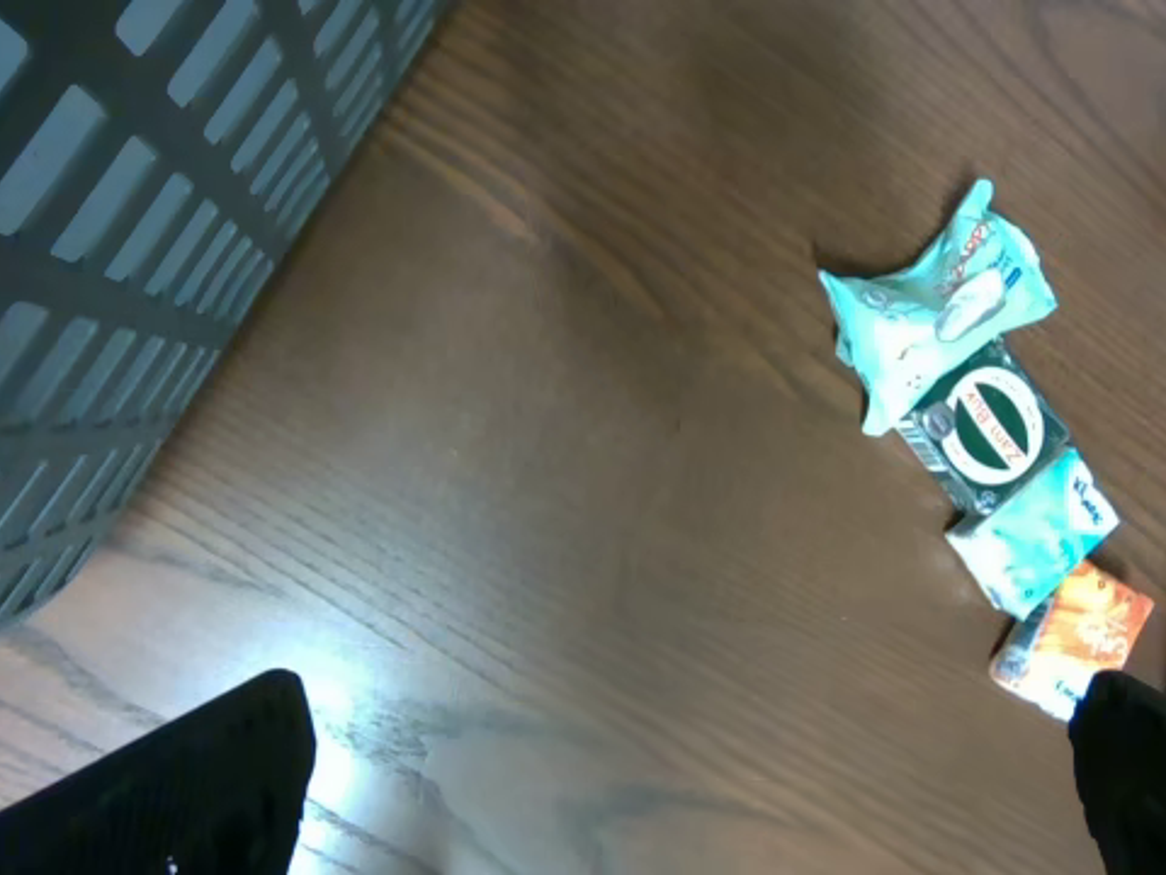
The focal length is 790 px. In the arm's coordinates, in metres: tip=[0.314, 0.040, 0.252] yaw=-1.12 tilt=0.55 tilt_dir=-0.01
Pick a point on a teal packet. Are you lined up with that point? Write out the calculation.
Teal packet: pixel (919, 317)
Spot straight below the gripper: (525, 533)
Offset right in the image ≈ 0.169 m
Offset up in the image ≈ 0.099 m
Image right, in the arm's axes = (cos(yaw), sin(yaw)) = (cos(-1.12), sin(-1.12)) = (0.436, -0.900)
Image up, in the arm's axes = (-sin(yaw), cos(yaw)) = (0.900, 0.436)
Move = offset right * image right + offset up * image up = 0.169 * (0.436, -0.900) + 0.099 * (0.900, 0.436) = (0.163, -0.109) m
Goal = tip + move = (0.314, 0.040) + (0.163, -0.109) = (0.477, -0.069) m
Length of the move = sqrt(0.163^2 + (-0.109)^2) = 0.196 m
Lined up (within 0.02 m)? 0.196 >= 0.02, so no
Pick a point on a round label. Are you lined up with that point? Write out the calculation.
Round label: pixel (997, 438)
Spot straight below the gripper: (525, 533)
Offset right in the image ≈ 0.218 m
Offset up in the image ≈ 0.046 m
Image right, in the arm's axes = (cos(yaw), sin(yaw)) = (cos(-1.12), sin(-1.12)) = (0.436, -0.900)
Image up, in the arm's axes = (-sin(yaw), cos(yaw)) = (0.900, 0.436)
Move = offset right * image right + offset up * image up = 0.218 * (0.436, -0.900) + 0.046 * (0.900, 0.436) = (0.136, -0.176) m
Goal = tip + move = (0.314, 0.040) + (0.136, -0.176) = (0.450, -0.136) m
Length of the move = sqrt(0.136^2 + (-0.176)^2) = 0.222 m
Lined up (within 0.02 m)? 0.222 >= 0.02, so no
